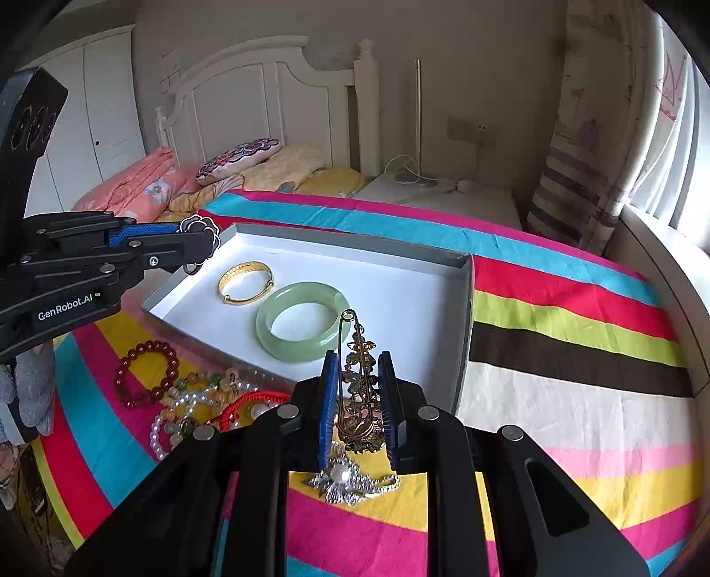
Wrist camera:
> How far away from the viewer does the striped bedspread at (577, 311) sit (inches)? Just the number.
8.8
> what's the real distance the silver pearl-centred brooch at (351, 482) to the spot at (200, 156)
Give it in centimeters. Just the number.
177.8
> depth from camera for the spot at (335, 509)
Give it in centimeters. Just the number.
12.2
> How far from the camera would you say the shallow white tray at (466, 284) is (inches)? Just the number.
9.0
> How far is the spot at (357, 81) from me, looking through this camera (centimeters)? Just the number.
78.8
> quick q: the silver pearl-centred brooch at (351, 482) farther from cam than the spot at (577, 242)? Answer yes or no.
no
